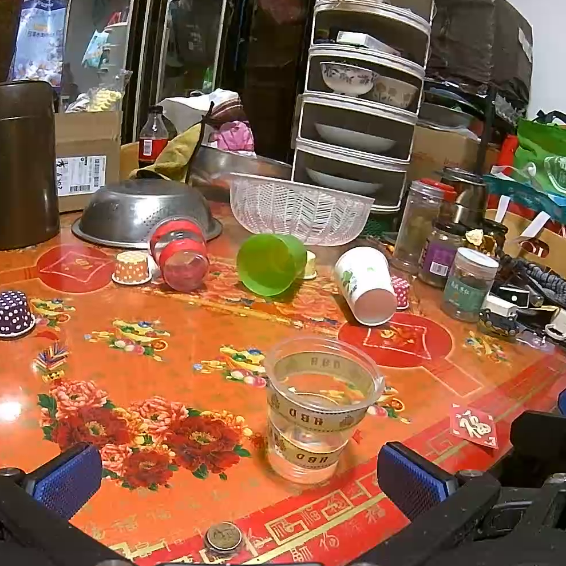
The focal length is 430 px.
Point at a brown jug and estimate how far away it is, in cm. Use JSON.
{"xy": [9, 165], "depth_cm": 50.2}
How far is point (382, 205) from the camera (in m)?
0.761
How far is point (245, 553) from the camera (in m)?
0.221
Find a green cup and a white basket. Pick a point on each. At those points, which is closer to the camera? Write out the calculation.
Green cup: pixel (269, 263), depth: about 47.4 cm
White basket: pixel (299, 206), depth: about 56.2 cm
Compare the depths: 47.4 < 56.2
Closer to the camera: green cup
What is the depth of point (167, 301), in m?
0.459
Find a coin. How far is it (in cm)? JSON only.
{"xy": [222, 536], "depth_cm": 22.0}
